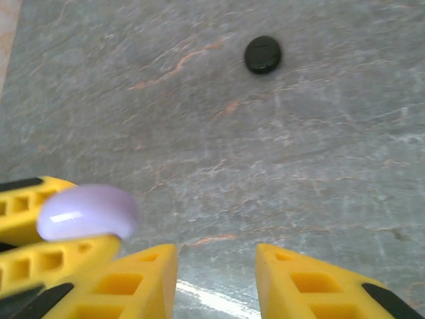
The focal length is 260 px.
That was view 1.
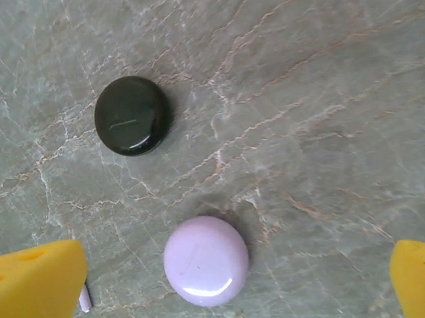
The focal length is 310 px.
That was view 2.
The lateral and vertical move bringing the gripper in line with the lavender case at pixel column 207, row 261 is 1.6cm to the left and 6.0cm down.
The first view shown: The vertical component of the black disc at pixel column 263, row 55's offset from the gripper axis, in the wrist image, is 4.5cm up.
